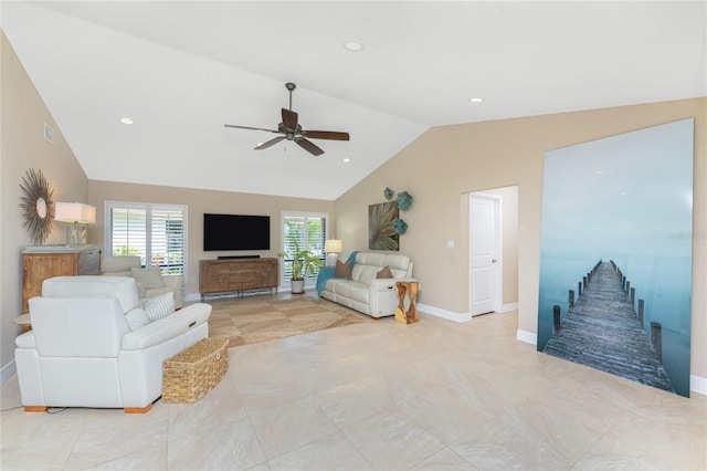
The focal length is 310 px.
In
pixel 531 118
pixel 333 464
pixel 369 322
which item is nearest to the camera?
pixel 333 464

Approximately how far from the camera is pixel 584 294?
132 inches

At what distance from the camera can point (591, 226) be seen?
10.8 ft

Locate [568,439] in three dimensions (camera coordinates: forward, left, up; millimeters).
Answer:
(2035, -1411, -1338)

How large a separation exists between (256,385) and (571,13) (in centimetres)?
353

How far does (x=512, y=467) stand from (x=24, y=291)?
448cm

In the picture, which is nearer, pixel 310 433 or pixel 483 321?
pixel 310 433

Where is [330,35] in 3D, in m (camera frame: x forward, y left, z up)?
(2.43, 0.18, 1.56)

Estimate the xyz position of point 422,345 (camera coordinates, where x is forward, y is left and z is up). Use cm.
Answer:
(381, -85, -135)

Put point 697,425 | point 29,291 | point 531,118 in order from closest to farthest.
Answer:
point 697,425, point 29,291, point 531,118

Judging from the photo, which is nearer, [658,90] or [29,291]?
[658,90]

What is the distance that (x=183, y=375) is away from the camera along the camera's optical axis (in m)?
2.46

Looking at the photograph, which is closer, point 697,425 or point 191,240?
point 697,425

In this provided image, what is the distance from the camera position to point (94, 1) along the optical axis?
2.34 metres

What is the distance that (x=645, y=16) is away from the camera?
1.75 meters

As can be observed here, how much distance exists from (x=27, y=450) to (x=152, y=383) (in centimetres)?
69

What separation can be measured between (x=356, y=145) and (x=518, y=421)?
4.57m

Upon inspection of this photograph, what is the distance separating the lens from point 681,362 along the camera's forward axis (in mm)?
2672

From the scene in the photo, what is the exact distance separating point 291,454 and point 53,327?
1.92 m

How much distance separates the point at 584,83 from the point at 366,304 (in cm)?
395

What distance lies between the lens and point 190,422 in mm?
2207

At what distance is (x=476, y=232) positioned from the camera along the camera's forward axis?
5129 millimetres

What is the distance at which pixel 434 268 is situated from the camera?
17.2 ft
